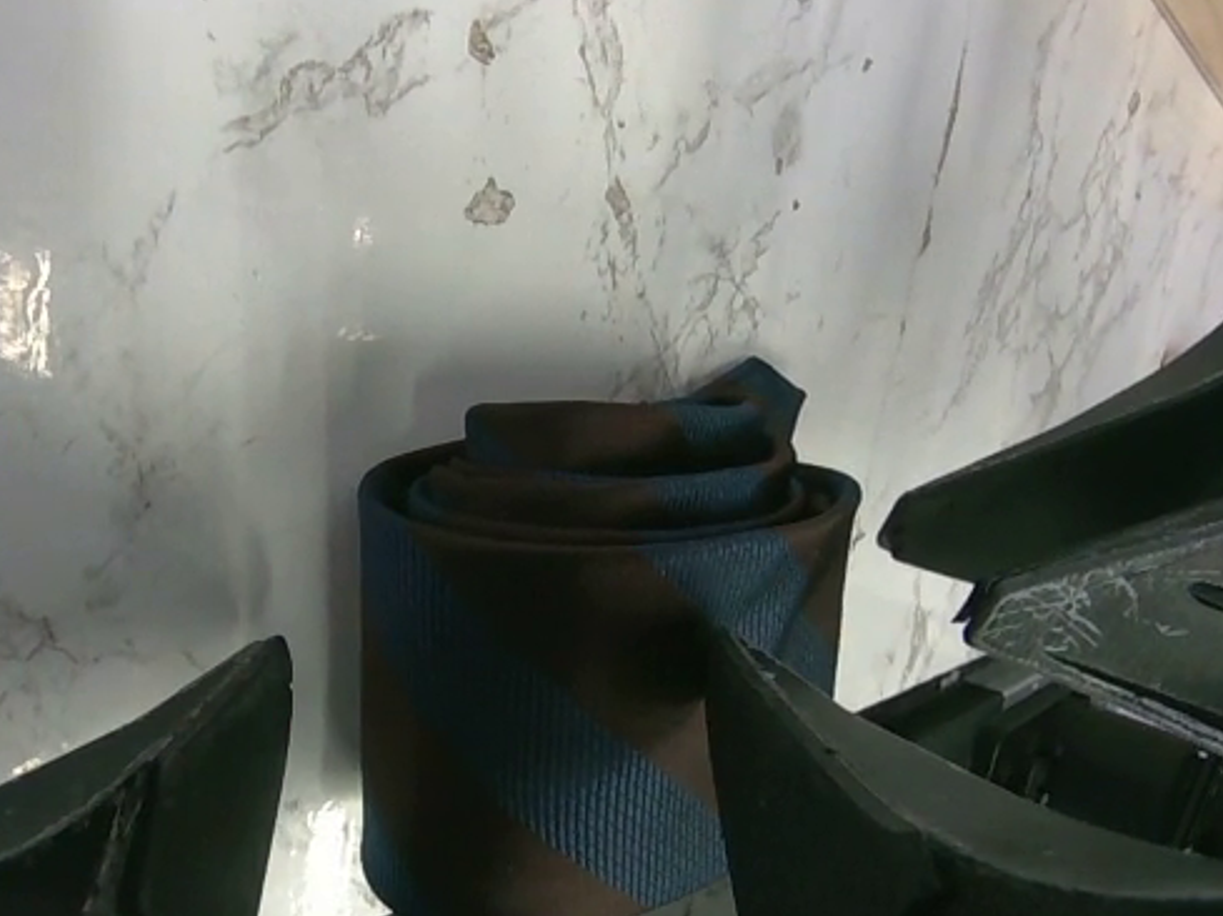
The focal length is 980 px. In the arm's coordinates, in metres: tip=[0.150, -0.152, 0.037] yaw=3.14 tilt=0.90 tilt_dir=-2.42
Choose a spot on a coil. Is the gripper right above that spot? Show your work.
Coil: pixel (593, 681)
Where the gripper would land: (495, 657)
Error right in the picture ≈ 0.005 m
Error up in the picture ≈ 0.000 m
Picture right, in the arm's axes = (cos(yaw), sin(yaw)) = (cos(3.14), sin(3.14)) = (-1.000, 0.002)
Picture up, in the arm's axes = (-sin(yaw), cos(yaw)) = (-0.002, -1.000)
Move = error right * picture right + error up * picture up = 0.005 * (-1.000, 0.002) + 0.000 * (-0.002, -1.000) = (-0.005, 0.000) m
Target = tip + move = (0.150, -0.152) + (-0.005, 0.000) = (0.145, -0.152) m
Distance to move = sqrt((-0.005)^2 + 0.000^2) = 0.005 m
Lined up (within 0.02 m)? 0.005 < 0.02, so yes
